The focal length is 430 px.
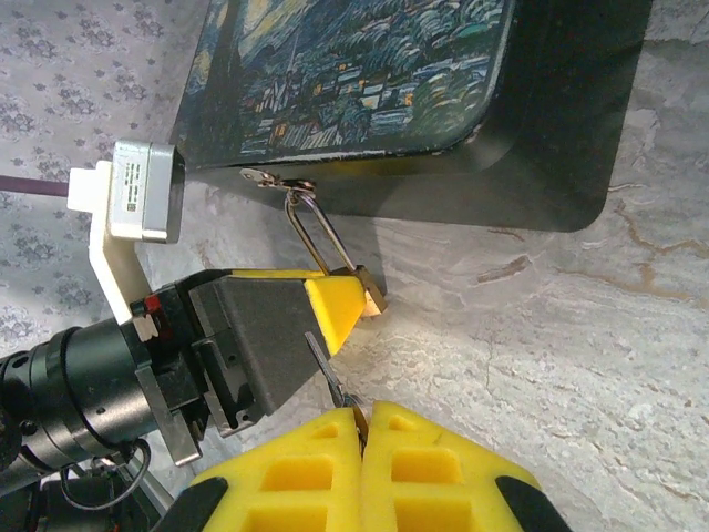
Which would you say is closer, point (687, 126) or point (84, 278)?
point (687, 126)

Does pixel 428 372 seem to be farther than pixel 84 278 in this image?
No

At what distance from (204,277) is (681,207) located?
197mm

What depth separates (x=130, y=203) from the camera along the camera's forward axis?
6.90 inches

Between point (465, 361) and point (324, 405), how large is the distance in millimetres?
95

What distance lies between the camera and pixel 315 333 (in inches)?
7.39

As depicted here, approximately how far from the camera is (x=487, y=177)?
0.406 ft

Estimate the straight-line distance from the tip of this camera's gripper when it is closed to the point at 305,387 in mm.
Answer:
175

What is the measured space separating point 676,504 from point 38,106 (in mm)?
810

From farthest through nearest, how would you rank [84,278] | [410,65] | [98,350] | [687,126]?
1. [84,278]
2. [98,350]
3. [687,126]
4. [410,65]

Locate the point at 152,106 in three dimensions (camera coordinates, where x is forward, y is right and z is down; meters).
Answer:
(0.686, -0.326, -0.255)

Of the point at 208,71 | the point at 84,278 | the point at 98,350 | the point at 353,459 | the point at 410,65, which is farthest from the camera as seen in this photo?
the point at 84,278

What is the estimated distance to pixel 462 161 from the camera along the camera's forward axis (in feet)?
0.37

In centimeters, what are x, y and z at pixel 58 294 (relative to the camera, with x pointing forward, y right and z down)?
(64.9, -45.1, 4.2)

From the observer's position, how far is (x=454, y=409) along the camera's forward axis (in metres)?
0.19

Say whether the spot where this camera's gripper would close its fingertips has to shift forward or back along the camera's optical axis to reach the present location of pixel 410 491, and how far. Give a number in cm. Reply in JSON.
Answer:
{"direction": "back", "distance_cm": 3.3}

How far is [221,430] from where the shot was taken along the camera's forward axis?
176 mm

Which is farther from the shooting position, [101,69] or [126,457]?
[101,69]

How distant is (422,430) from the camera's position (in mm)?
78

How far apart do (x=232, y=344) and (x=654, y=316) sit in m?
0.15

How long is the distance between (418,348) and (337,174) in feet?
0.31

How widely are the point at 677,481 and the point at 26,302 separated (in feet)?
2.50

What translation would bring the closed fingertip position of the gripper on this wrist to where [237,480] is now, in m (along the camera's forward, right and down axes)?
(-0.030, -0.019, -0.004)

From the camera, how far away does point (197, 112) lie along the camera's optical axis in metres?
0.26

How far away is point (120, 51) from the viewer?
697 millimetres

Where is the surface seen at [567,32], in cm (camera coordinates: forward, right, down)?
(11.8, 5.8, -6.5)

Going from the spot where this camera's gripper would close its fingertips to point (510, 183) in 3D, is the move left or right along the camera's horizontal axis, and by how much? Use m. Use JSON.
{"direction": "right", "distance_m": 0.045}
